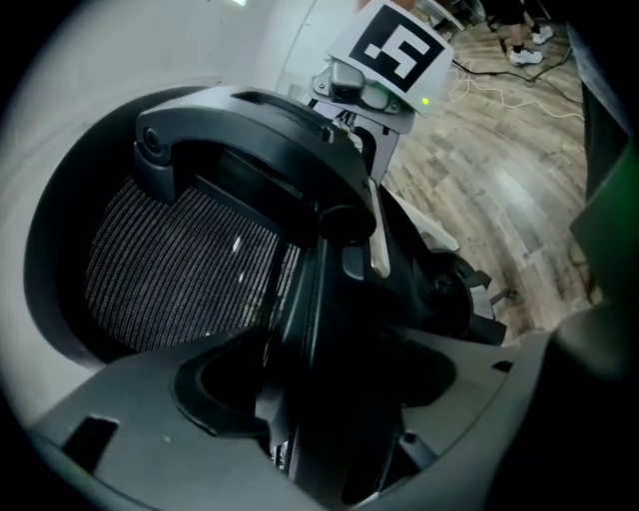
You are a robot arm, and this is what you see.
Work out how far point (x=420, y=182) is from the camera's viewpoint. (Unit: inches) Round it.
62 inches.
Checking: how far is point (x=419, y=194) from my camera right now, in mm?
1572 millimetres.
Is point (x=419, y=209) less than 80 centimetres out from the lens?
No.
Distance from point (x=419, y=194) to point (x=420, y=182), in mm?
181 millimetres.
